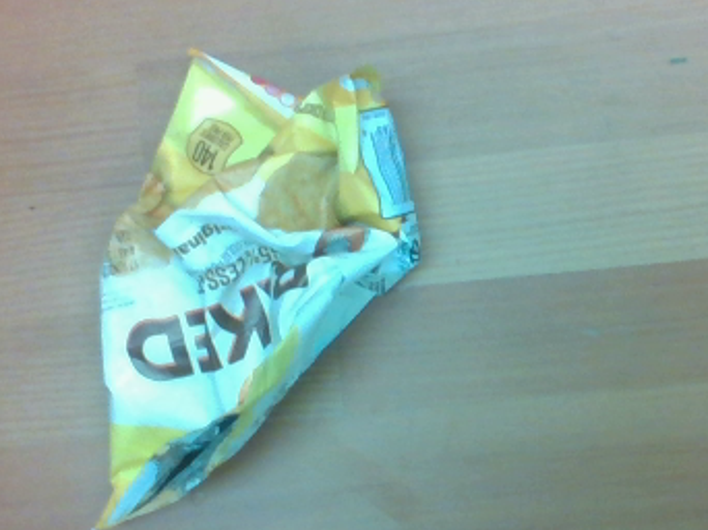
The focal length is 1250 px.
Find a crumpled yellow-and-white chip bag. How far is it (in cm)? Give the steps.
Pixel: (245, 278)
Endpoints: (102, 290), (379, 294)
Span in the image = sqrt((379 - 102)^2 + (294 - 290)^2) = 277 px
True span: about 9.2 cm
Distance from the camera = focal length * true span / span in the image = 1250 * 9.2 / 277 = 41.5 cm
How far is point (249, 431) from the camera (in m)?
0.419
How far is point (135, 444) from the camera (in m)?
0.423
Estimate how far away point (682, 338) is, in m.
0.437
